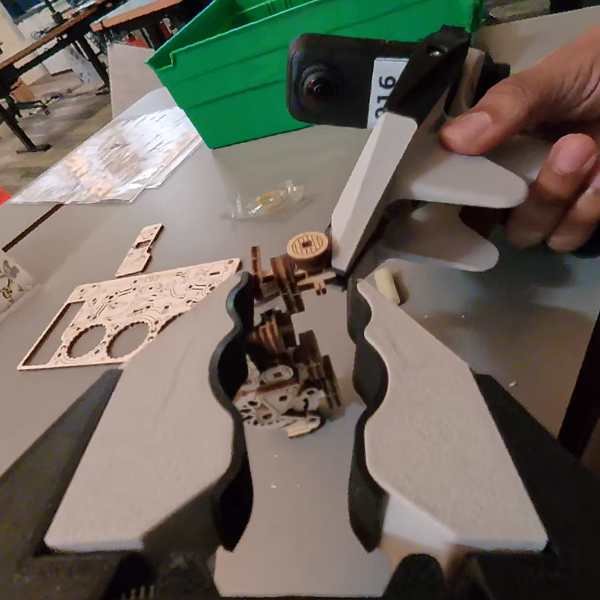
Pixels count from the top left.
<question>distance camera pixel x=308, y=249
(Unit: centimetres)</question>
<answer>14.8 centimetres</answer>
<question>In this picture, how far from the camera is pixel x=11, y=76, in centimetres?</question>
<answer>398.4 centimetres</answer>
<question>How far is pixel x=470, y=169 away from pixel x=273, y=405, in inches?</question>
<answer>4.6 inches</answer>
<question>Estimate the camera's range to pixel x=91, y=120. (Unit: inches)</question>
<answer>162.2 inches</answer>
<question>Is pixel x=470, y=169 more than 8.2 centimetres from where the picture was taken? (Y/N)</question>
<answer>Y</answer>
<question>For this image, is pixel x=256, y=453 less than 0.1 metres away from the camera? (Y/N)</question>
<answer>N</answer>
